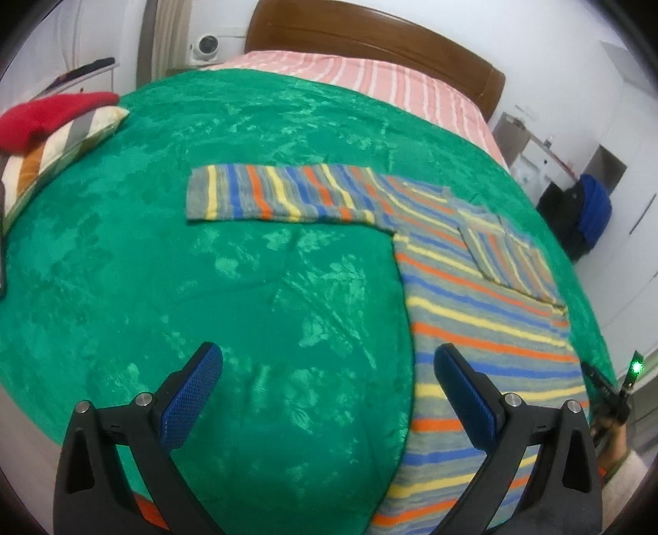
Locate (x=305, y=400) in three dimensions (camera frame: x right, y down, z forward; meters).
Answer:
(-0.015, 0.093, 0.163)

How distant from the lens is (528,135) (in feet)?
4.25

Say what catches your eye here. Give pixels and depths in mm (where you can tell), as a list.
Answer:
- striped pillow [54, 152]
- green bedspread [206, 288]: 193 mm
- striped sweater [473, 313]: 247 mm
- red garment [45, 115]

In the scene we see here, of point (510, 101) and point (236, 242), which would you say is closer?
point (236, 242)

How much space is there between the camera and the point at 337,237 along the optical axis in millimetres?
266

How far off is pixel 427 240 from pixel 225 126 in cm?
37.5

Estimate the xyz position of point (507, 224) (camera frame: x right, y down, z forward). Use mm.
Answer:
(389, -94, 448)

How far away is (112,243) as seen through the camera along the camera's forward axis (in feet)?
0.62

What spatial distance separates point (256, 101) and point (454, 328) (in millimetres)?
584

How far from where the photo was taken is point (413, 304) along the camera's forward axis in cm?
23.2

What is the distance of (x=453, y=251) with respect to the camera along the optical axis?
1.018 ft

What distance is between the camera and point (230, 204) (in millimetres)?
247

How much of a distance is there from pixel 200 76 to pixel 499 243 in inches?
37.77

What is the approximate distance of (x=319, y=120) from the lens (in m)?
0.48

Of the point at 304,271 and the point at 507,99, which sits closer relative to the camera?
the point at 304,271

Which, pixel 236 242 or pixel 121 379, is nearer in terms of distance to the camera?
pixel 121 379

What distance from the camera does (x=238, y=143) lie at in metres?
0.34

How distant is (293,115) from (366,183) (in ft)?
0.87
